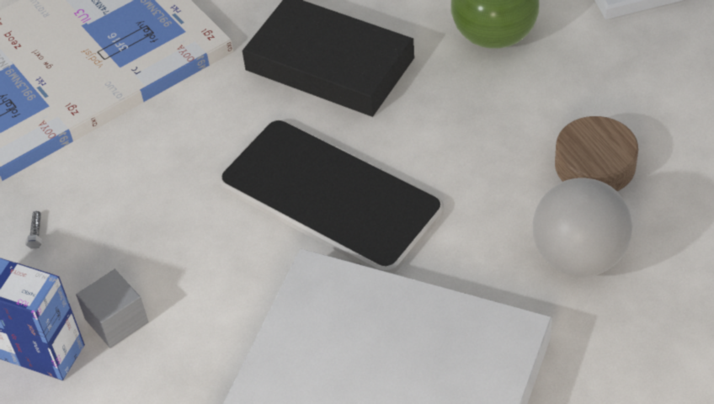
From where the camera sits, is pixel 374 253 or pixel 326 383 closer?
pixel 326 383

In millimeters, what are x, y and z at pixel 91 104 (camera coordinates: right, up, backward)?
(-186, 68, -1028)

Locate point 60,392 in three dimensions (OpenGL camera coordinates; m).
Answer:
(-0.181, -0.116, -0.897)

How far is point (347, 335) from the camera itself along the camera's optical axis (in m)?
0.880

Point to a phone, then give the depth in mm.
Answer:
(333,196), 969 mm

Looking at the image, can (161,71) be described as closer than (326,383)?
No

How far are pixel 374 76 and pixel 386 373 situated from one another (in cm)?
24.3

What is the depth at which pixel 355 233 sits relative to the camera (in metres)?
0.949

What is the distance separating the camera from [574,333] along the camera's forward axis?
901 mm

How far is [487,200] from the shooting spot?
96.9 cm

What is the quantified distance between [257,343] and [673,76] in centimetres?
36.2

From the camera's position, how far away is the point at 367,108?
1.016 meters

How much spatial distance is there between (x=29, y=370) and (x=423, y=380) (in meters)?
0.247

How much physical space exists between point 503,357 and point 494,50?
27.6cm

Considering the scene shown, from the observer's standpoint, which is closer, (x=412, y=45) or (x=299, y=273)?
(x=299, y=273)

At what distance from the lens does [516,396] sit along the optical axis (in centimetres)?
84.7

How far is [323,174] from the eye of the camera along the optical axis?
0.981m

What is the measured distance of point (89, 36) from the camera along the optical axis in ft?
3.512

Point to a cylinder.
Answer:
(597, 151)
